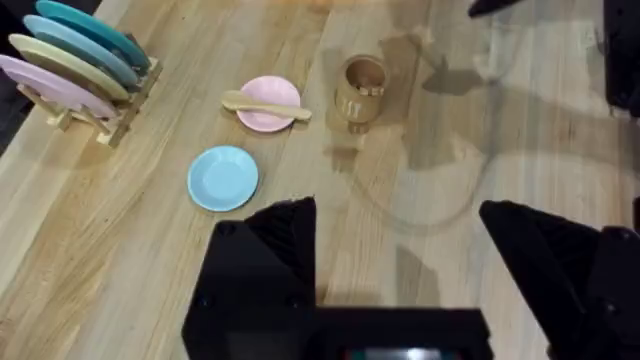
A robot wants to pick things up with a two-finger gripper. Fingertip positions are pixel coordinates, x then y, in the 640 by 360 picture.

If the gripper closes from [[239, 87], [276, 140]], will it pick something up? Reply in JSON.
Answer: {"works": true}

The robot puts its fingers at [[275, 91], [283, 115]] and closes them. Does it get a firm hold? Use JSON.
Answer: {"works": false, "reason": "too_narrow"}

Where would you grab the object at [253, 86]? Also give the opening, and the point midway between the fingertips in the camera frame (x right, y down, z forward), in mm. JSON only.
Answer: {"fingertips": [[239, 127], [300, 91]], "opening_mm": 90, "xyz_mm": [-57, -92, 450]}

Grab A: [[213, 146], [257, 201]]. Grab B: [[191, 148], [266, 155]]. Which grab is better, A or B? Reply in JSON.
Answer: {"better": "A", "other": "slips"}

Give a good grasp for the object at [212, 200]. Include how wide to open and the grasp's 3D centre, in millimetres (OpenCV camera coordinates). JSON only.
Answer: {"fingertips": [[188, 199], [259, 160]], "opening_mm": 90, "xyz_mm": [-106, -4, 417]}

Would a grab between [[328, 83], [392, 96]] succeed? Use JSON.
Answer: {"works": true}

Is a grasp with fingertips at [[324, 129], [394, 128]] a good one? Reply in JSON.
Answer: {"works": false, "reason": "misses"}

